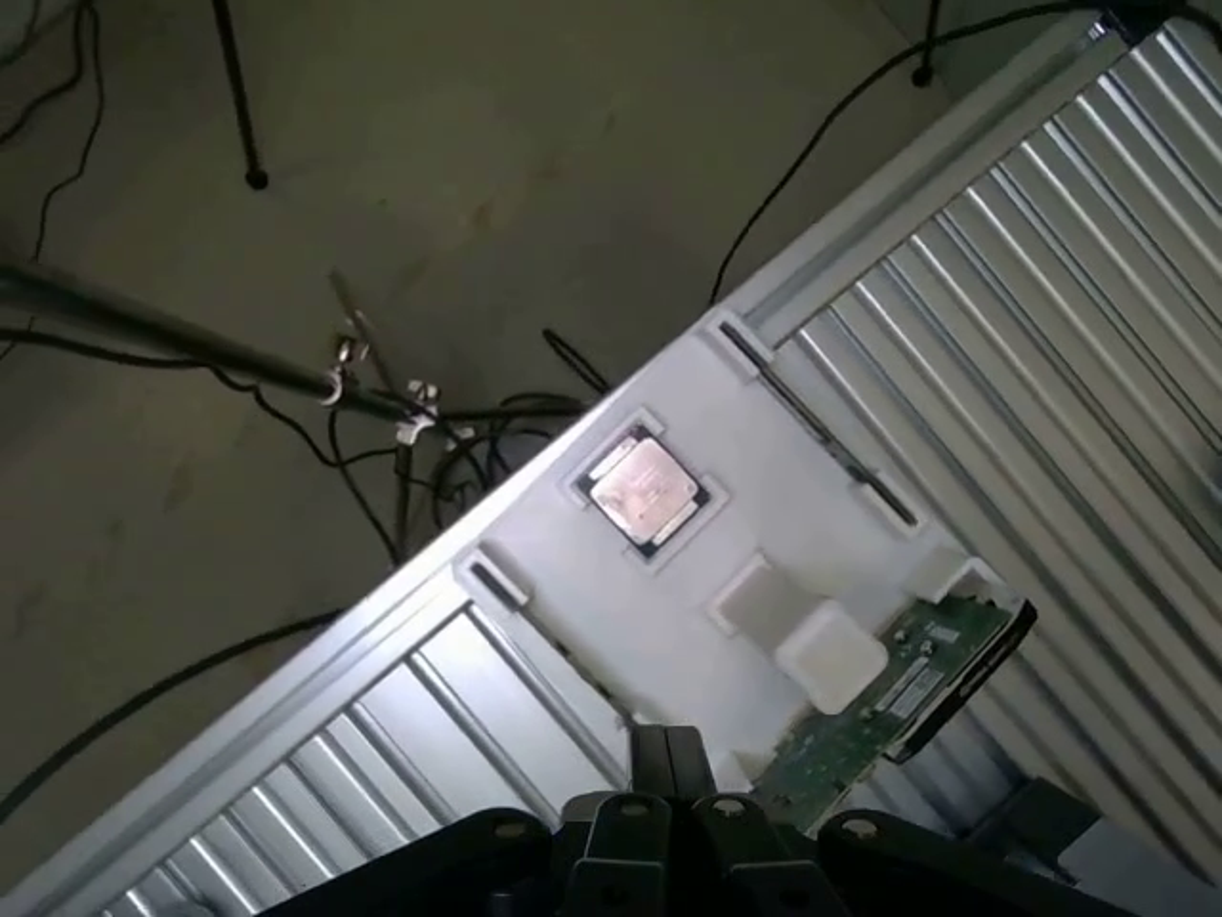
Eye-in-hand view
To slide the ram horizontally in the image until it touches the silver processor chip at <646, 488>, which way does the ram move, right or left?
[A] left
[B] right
A
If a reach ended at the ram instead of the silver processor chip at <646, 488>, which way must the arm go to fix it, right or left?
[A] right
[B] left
B
